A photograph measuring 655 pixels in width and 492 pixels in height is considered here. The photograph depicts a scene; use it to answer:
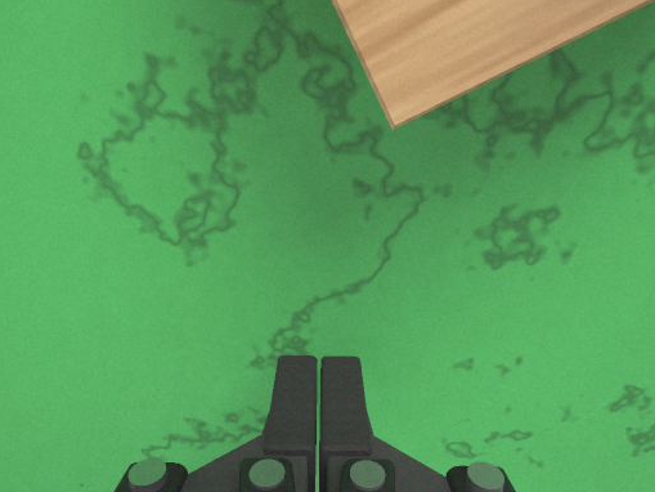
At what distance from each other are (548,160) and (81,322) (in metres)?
0.094

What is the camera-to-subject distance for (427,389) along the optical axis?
0.103 m

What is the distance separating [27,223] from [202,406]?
53mm

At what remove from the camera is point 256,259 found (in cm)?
9.0

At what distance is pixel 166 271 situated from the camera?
0.303 ft

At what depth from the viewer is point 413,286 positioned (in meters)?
0.091

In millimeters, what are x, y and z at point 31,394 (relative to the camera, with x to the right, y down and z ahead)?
(-68, 34, 111)

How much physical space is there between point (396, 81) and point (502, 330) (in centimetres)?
6.5

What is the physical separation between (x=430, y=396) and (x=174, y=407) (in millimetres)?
58

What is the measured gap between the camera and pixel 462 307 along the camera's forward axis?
9.2 centimetres

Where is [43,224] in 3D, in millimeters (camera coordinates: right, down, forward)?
(-53, -4, 89)

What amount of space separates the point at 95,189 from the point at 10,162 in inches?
0.58

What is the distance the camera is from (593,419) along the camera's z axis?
0.104 m

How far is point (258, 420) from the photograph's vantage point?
0.363 ft

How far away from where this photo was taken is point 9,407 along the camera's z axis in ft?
0.371

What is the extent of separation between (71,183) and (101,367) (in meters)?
0.043

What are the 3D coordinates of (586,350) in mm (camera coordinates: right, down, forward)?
(51, 21, 96)

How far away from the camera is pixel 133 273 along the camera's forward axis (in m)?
0.093
